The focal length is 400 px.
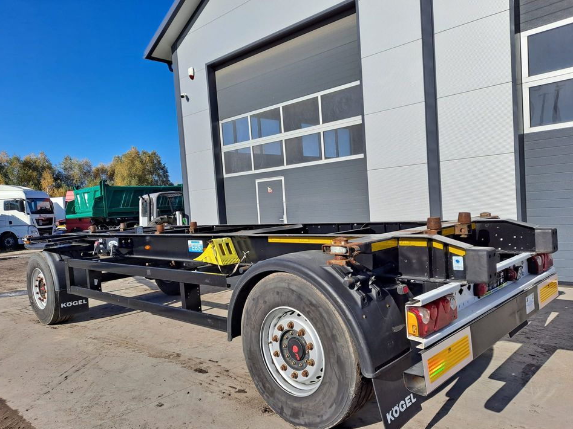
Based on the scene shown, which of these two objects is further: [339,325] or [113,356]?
[113,356]

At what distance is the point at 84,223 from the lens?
75.5 feet

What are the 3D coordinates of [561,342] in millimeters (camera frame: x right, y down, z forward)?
(2750, 1281, 3996)

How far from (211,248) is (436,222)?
1.92 meters

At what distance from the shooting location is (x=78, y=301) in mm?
5698

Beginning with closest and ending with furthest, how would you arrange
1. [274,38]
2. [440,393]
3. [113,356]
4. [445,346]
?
[445,346] → [440,393] → [113,356] → [274,38]

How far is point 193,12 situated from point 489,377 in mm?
12037

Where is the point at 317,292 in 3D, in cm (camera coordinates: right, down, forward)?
(19, 47, 240)

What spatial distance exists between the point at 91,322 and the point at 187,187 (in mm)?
7076

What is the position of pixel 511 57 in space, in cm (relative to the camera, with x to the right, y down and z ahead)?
(356, -248, 632)

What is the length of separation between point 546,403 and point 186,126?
11423mm

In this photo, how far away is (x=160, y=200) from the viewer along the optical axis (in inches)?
761

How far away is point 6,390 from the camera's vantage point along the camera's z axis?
3.68 meters

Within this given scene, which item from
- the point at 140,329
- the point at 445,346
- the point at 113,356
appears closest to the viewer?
the point at 445,346

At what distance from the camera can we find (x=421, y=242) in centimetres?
252

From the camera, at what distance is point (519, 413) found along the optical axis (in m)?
2.78

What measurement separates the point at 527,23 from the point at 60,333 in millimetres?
8444

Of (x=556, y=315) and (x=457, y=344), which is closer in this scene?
(x=457, y=344)

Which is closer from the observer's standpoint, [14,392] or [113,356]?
[14,392]

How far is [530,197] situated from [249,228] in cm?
470

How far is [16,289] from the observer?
362 inches

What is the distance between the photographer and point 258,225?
5.64 metres

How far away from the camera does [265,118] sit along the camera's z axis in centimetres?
1062
